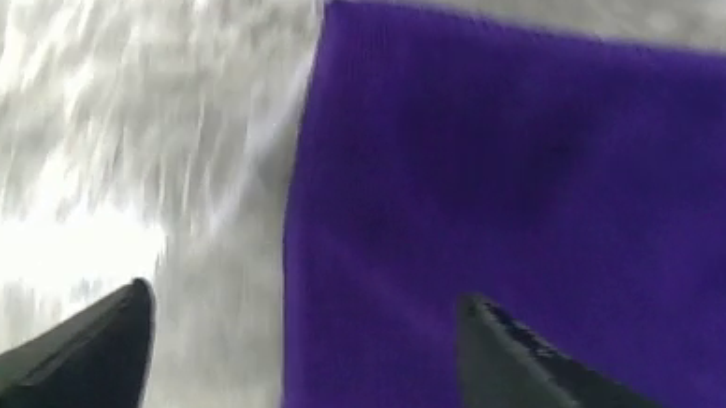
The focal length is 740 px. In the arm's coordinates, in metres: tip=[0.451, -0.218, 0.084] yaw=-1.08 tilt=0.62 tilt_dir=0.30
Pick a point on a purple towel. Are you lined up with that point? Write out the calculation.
Purple towel: pixel (704, 223)
Spot straight below the gripper: (282, 221)
Error right in the image ≈ 0.127 m
Error up in the image ≈ -0.002 m
Image right, in the arm's axes = (cos(yaw), sin(yaw)) = (cos(-1.08), sin(-1.08)) = (0.471, -0.882)
Image up, in the arm's axes = (-sin(yaw), cos(yaw)) = (0.882, 0.471)
Move = error right × image right + error up × image up = 0.127 × (0.471, -0.882) + (-0.002) × (0.882, 0.471) = (0.058, -0.113) m
Goal = tip + move = (0.451, -0.218) + (0.058, -0.113) = (0.509, -0.331) m
Length of the move = √(0.058² + (-0.113)²) = 0.127 m
Lined up (within 0.02 m)? 0.127 ≥ 0.02, so no
